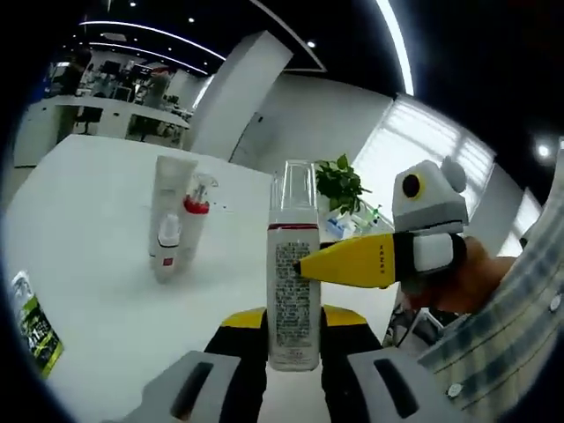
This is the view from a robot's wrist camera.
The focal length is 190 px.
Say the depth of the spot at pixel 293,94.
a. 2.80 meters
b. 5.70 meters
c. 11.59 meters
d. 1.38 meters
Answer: a.
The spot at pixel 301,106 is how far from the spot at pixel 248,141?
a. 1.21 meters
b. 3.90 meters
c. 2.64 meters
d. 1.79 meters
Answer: a.
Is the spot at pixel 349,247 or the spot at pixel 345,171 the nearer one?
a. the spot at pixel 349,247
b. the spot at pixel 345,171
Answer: a.
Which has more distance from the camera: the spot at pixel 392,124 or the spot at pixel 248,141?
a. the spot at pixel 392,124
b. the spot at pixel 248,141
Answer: b.
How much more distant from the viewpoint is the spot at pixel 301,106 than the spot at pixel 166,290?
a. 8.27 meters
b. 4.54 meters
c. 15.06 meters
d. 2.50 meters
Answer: d.
